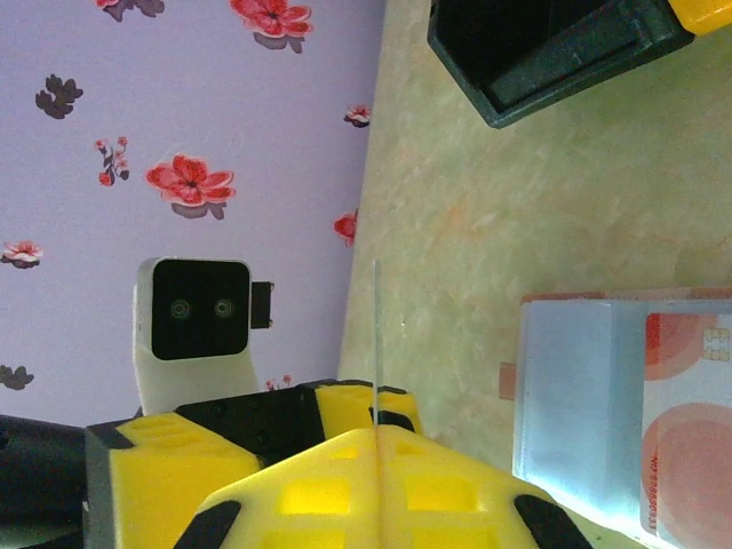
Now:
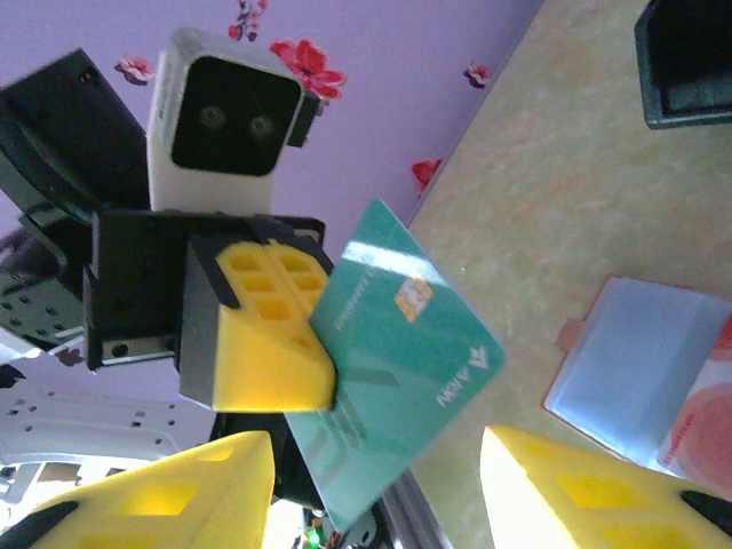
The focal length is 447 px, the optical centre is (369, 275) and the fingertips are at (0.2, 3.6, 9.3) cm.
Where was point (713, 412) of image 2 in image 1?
[674, 449]
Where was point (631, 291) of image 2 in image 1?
[546, 314]
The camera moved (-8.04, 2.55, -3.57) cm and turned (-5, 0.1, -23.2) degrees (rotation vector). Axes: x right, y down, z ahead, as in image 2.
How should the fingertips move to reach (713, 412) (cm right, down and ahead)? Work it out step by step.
In image 1: (674, 449)
Lens distortion: small
With the camera's turn undone = (674, 449) rotated by (5, -0.1, 23.2) degrees = (579, 506)
Parallax in x = 579 − 713 = -134 px
Pixels from centre = 579 − 369 = 210 px
Depth = (focal length × move right − pixels from centre × move ahead) ÷ parallax = (447 × (-8.04) − 210 × (-3.57)) ÷ (-134) = (-3593.88 − (-749.7)) ÷ (-134) = -2844.18 ÷ (-134) = 21.2 cm
Right of the camera ≈ 16.6 cm
Down from the camera ≈ 6.6 cm
From the fingertips = (right, down, depth) − fingertips = (16.6, 6.6, 21.2) − (0.2, 3.6, 9.3) = (16.4, 3.0, 11.9) cm
Between the fingers? no
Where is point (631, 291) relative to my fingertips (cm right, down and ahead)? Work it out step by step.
In image 1: (546, 314)
Lens distortion: small
With the camera's turn undone = (546, 314) rotated by (5, -0.1, 23.2) degrees = (522, 342)
Parallax in x = 522 − 631 = -109 px
Pixels from centre = 522 − 369 = 153 px
Depth = (focal length × move right − pixels from centre × move ahead) ÷ parallax = (447 × (-8.04) − 153 × (-3.57)) ÷ (-109) = (-3593.88 − (-546.21)) ÷ (-109) = -3047.67 ÷ (-109) = 28.0 cm
Right of the camera ≈ 16.7 cm
Down from the camera ≈ 1.0 cm
From the fingertips = (right, down, depth) − fingertips = (16.7, 1.0, 28.0) − (0.2, 3.6, 9.3) = (16.5, -2.6, 18.7) cm
Between the fingers? no
